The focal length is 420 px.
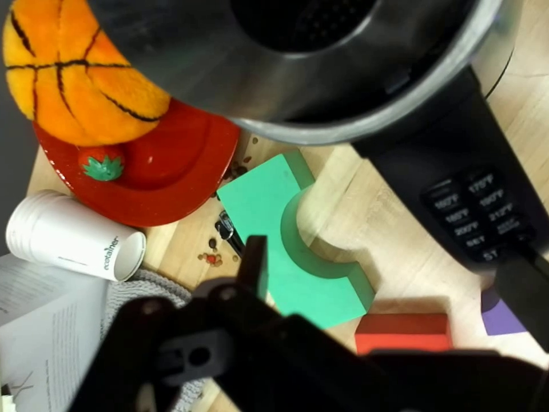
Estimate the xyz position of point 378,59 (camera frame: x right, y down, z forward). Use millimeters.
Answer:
(29, -41, 115)

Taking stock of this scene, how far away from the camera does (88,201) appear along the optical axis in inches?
18.44

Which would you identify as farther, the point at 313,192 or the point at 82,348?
the point at 82,348

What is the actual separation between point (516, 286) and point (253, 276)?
0.092 m

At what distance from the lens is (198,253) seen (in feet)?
1.478

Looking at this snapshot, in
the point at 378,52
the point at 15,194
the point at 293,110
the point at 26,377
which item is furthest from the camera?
the point at 15,194

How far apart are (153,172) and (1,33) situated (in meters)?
1.951

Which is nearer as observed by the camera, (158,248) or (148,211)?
(148,211)

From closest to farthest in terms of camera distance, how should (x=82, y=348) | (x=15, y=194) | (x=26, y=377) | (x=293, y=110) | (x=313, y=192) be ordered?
(x=293, y=110) → (x=313, y=192) → (x=26, y=377) → (x=82, y=348) → (x=15, y=194)

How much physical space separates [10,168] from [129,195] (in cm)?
199.4

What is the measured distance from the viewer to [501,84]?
29.8 cm

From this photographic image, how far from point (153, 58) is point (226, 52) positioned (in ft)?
0.065

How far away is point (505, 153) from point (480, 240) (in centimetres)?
3.4

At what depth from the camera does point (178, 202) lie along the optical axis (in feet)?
1.376

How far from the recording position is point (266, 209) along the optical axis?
363mm

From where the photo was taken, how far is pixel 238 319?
0.103 meters

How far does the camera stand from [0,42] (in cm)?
192.5

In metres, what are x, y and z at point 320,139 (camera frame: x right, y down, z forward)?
(0.015, -0.022, 0.137)

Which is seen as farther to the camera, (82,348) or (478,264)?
(82,348)

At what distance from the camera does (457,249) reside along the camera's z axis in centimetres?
15.0

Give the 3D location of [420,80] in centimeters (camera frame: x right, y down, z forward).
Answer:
(4.2, -3.7, 11.9)

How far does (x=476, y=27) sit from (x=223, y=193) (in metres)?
0.285

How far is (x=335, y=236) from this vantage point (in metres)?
0.385
